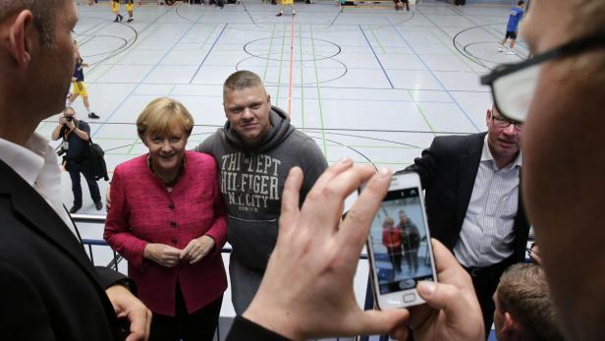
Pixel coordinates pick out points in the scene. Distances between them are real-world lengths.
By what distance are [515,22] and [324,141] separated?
10.7 m

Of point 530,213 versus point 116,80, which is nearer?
point 530,213

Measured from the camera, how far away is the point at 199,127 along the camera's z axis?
1000 cm

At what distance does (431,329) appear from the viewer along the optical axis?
124 centimetres

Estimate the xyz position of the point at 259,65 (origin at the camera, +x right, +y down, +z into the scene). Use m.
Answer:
(-1.45, -3.57, 14.48)

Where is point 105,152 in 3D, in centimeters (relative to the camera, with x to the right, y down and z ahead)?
(-411, -37, 888)

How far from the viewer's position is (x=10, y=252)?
1.11 m

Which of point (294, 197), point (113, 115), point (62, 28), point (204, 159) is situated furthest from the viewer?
point (113, 115)

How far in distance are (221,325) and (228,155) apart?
208 centimetres

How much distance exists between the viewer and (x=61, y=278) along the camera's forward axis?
1.27 m

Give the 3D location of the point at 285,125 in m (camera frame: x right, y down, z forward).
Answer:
(-0.13, -0.34, 3.19)

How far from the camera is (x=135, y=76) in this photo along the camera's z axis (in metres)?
13.3

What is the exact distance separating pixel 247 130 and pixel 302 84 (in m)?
10.2

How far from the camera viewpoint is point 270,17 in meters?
22.1

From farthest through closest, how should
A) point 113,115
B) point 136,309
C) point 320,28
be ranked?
1. point 320,28
2. point 113,115
3. point 136,309

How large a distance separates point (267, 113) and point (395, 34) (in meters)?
17.8

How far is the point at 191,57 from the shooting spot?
15273 mm

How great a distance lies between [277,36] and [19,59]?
17.8 m

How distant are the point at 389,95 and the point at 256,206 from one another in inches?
399

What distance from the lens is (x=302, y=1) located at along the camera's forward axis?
26641 millimetres

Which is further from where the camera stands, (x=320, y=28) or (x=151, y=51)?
(x=320, y=28)

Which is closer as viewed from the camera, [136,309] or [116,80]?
[136,309]

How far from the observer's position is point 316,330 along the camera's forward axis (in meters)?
0.91
